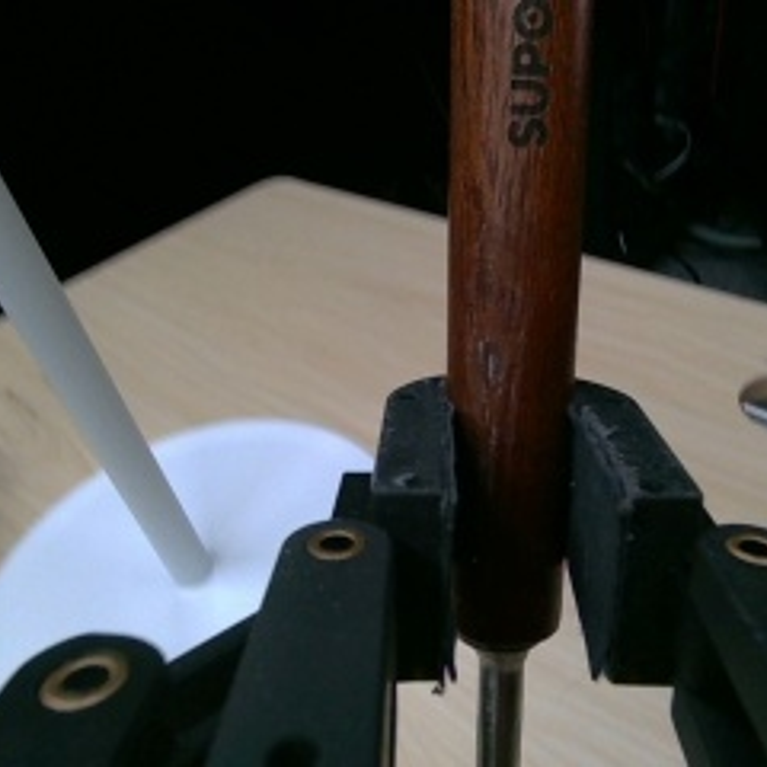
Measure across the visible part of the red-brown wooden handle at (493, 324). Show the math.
Physical size: about 1.5 cm
Endpoints: (450, 323), (574, 326)
Apparent size = sqrt((574 - 450)^2 + (326 - 323)^2) = 124 px
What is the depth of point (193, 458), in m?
0.39
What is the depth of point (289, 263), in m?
0.57
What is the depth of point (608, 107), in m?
1.33
